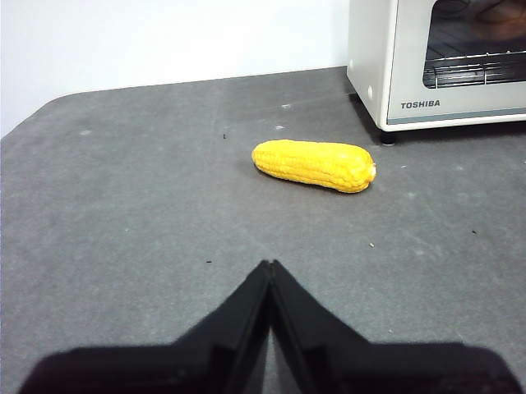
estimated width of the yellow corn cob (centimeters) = 4.3
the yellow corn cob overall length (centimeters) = 13.2
